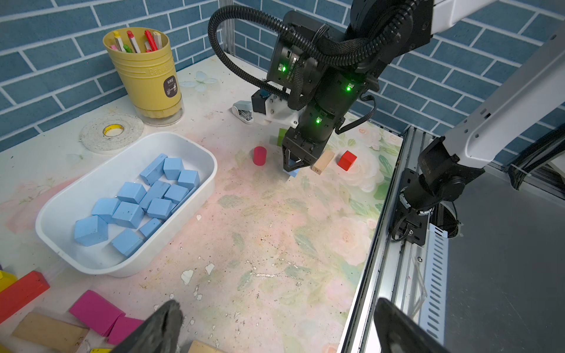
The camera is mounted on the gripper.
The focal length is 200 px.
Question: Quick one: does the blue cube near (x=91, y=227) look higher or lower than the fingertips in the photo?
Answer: Higher.

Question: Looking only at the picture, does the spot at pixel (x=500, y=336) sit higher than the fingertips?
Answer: No.

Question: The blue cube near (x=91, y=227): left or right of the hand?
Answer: Left.

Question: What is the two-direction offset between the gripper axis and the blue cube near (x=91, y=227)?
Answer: 28.2 centimeters to the left, 9.6 centimeters down.

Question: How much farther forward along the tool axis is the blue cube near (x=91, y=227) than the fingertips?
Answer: 18.3 centimeters.

